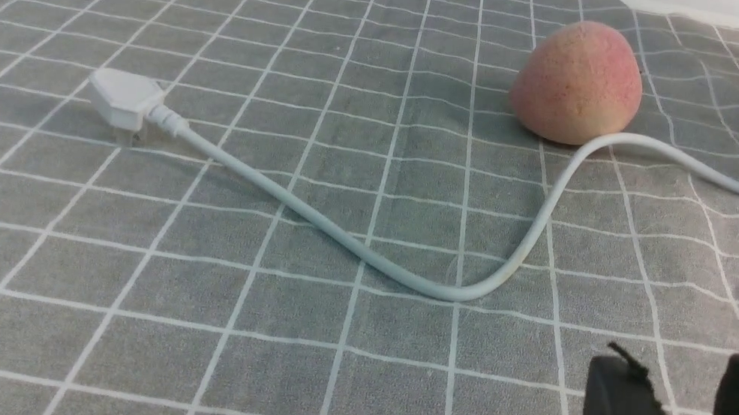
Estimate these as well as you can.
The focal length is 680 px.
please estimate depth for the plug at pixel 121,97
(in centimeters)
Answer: 35.1 centimeters.
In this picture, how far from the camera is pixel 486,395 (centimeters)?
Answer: 26.3 centimeters.
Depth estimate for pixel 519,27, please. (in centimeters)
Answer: 61.1 centimeters.
